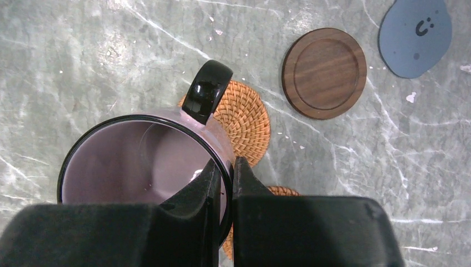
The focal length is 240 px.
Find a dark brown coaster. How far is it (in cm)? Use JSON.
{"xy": [324, 72], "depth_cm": 24.1}
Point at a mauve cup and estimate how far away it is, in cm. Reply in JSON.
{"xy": [139, 161], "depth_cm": 17.9}
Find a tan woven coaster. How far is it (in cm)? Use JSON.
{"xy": [244, 120], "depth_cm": 24.0}
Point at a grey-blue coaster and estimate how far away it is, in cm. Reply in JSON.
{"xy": [415, 36], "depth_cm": 25.1}
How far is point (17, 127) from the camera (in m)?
0.22
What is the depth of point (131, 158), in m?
0.17
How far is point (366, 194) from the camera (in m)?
0.28
